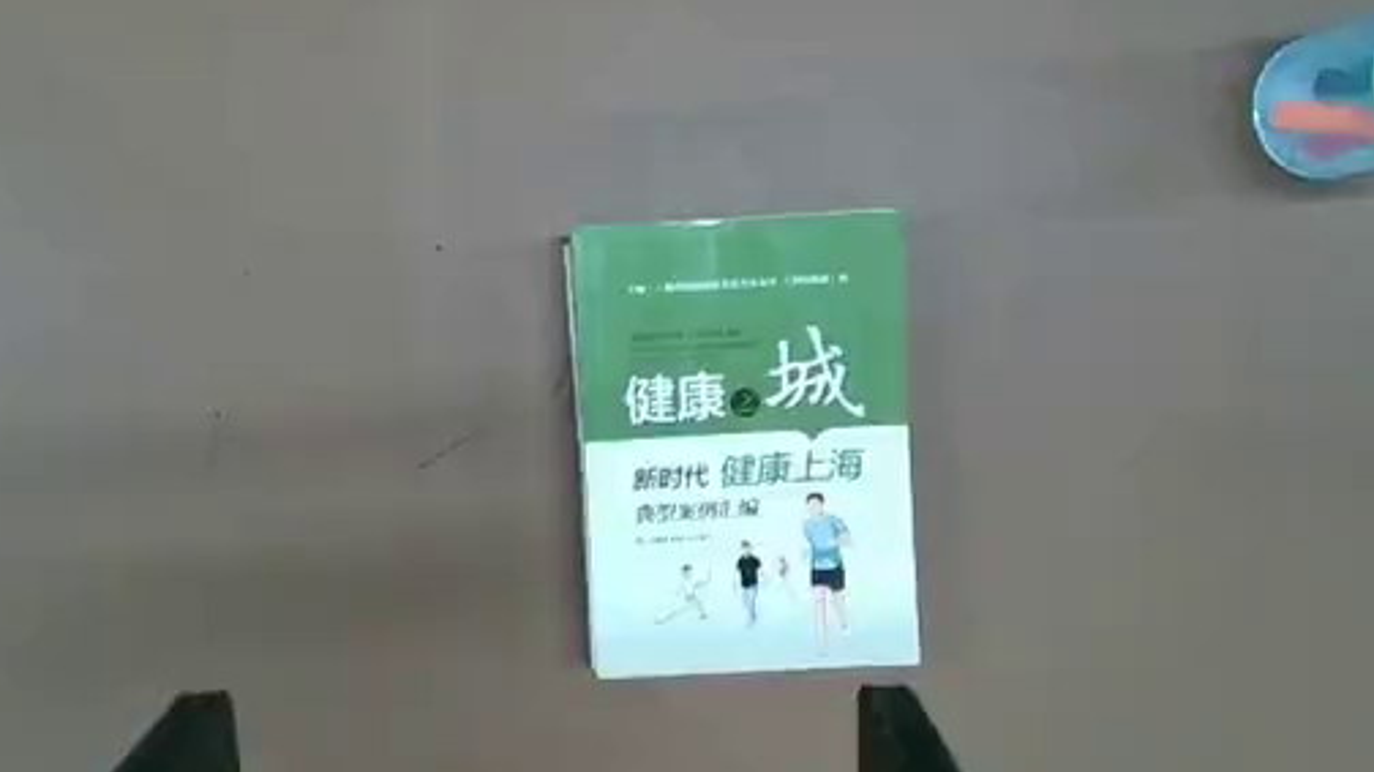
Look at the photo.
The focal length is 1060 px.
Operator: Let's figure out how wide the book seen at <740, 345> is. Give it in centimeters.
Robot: 17.3 cm.
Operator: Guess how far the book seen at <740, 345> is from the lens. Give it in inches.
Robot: 21.8 in.
